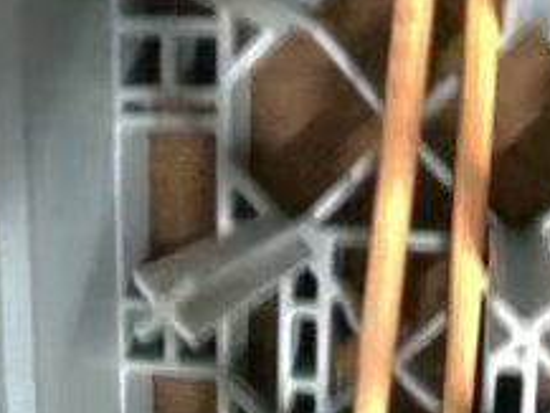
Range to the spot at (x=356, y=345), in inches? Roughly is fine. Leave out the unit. 8
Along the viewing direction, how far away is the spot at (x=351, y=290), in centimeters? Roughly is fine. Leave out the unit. 20
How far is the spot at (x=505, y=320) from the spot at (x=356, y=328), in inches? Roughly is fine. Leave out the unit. 3
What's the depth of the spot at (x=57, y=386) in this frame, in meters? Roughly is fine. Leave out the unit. 0.18
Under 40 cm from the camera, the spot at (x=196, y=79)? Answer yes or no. yes
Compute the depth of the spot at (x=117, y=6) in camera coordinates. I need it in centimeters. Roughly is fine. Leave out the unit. 20
